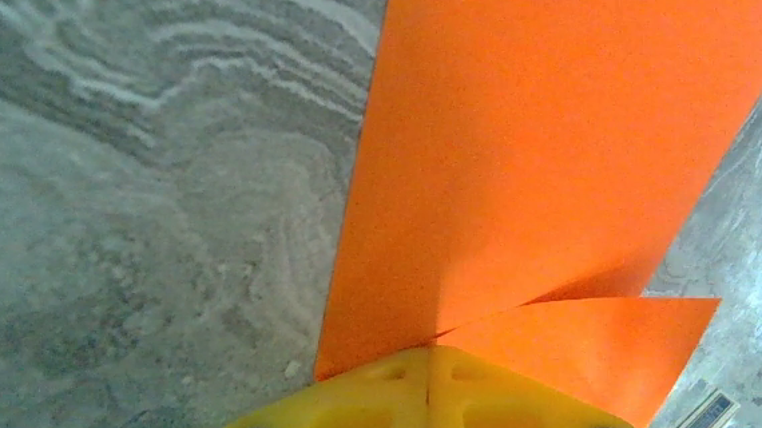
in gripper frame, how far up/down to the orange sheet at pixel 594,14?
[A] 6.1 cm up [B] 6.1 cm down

A

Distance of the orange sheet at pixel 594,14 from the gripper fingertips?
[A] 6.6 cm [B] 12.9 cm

A

